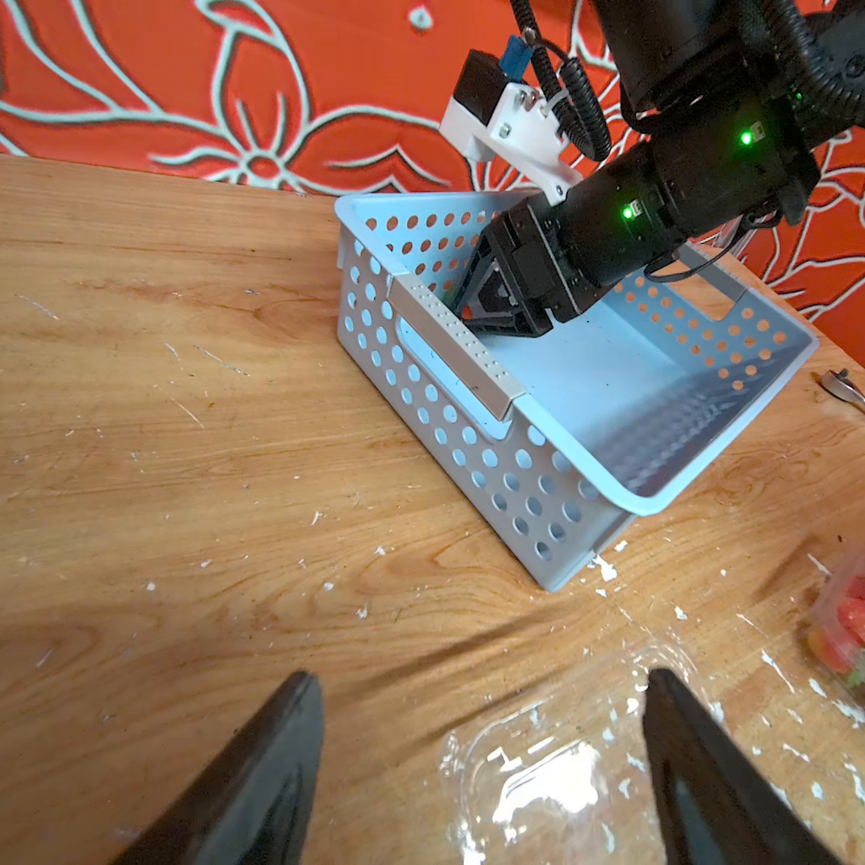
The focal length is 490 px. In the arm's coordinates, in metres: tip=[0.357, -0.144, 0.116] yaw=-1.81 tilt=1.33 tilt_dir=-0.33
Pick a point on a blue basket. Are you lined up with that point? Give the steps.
Blue basket: at (497, 401)
Spot straight below the gripper: (384, 816)
Gap right in the image ≈ 0.016 m
Gap up in the image ≈ 0.117 m
Image right, in the arm's axes = (cos(yaw), sin(yaw)) = (cos(-1.81), sin(-1.81)) = (-0.237, -0.972)
Image up, in the arm's axes = (-sin(yaw), cos(yaw)) = (0.972, -0.237)
Move = gap right × image right + gap up × image up = 0.016 × (-0.237, -0.972) + 0.117 × (0.972, -0.237) = (0.110, -0.043) m
Goal = tip + move = (0.357, -0.144) + (0.110, -0.043) = (0.467, -0.187) m
Length of the move = √(0.110² + (-0.043)²) = 0.118 m
Lined up (within 0.02 m)? 0.118 ≥ 0.02, so no
